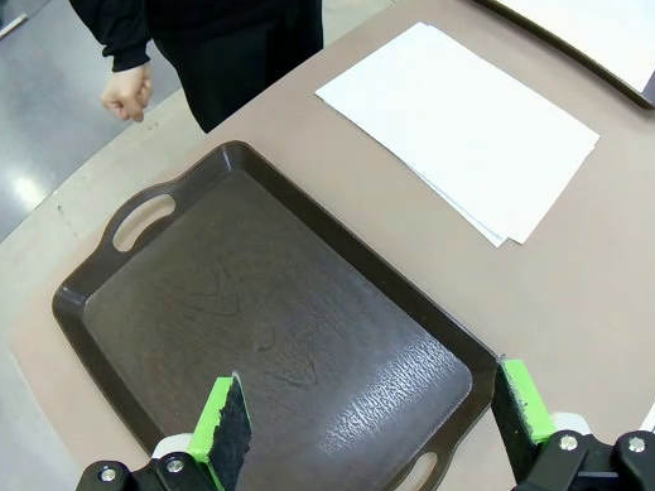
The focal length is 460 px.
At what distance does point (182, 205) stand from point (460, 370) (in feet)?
1.125

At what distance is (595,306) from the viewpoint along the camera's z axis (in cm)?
42.4

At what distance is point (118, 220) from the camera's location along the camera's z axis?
0.471 meters

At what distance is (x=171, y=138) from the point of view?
5.583 feet

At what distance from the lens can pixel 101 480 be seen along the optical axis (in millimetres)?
83

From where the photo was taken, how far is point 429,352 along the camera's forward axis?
41.3 centimetres

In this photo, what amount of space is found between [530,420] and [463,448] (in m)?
0.325

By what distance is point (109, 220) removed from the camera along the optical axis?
48.0 centimetres

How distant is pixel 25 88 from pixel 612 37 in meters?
2.562

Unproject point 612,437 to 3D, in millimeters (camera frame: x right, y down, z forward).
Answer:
(285, 196, 365)

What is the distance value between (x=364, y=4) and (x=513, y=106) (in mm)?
1762

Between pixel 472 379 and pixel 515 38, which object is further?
pixel 515 38

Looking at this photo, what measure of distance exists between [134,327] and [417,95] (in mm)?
435

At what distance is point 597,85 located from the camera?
21.70 inches

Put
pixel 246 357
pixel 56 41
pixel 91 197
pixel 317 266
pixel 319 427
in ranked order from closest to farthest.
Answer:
pixel 319 427, pixel 246 357, pixel 317 266, pixel 91 197, pixel 56 41

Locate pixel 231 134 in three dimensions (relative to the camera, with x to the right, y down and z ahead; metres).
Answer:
(-0.119, -0.137, 0.544)

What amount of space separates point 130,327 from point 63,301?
0.089m

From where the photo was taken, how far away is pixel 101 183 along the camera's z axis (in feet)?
5.384

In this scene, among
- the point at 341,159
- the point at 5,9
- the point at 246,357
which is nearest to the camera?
the point at 246,357

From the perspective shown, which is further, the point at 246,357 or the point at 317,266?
the point at 317,266

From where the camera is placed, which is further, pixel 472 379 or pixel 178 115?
pixel 178 115

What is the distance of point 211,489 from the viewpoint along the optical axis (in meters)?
0.083

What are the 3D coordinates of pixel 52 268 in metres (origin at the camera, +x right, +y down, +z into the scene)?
(-1.041, 0.090, 1.503)
